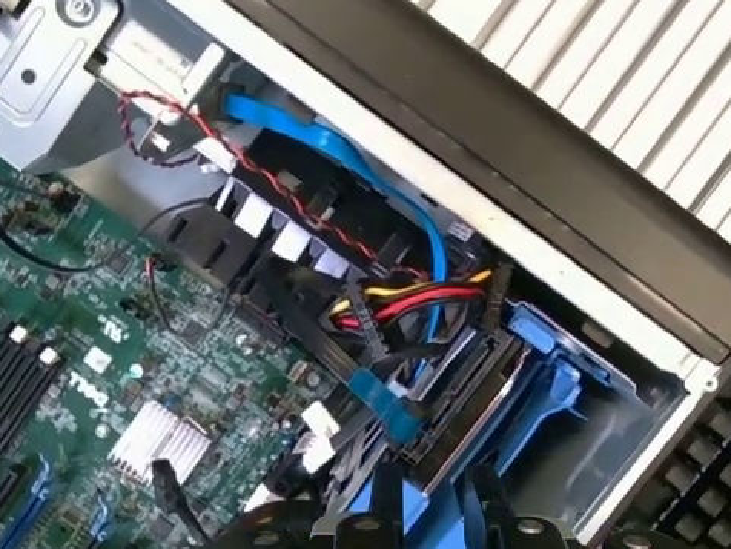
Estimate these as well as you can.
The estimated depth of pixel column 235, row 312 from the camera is 354 mm.
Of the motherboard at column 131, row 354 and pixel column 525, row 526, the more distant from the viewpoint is the motherboard at column 131, row 354.
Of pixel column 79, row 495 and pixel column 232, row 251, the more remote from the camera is pixel column 79, row 495.
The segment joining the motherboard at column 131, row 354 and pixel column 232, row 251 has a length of 127 mm.
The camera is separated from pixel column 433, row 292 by 174 mm.
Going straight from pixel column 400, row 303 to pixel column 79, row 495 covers 290 mm.
